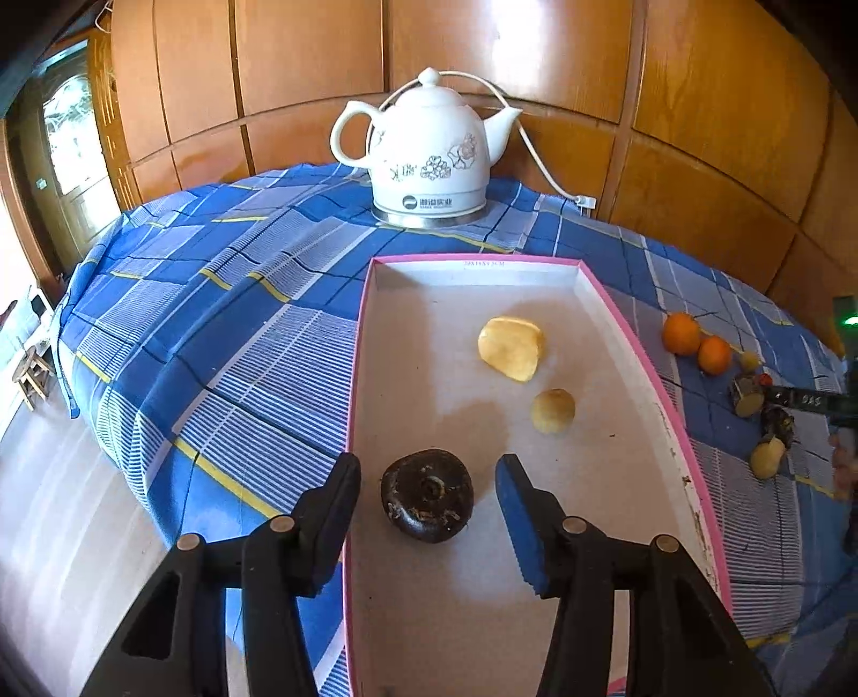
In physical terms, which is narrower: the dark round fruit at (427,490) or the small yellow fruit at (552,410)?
the small yellow fruit
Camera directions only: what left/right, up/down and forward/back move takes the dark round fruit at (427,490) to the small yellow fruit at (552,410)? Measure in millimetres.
69 millimeters to the right, then 31 millimeters up, then 33 millimeters forward
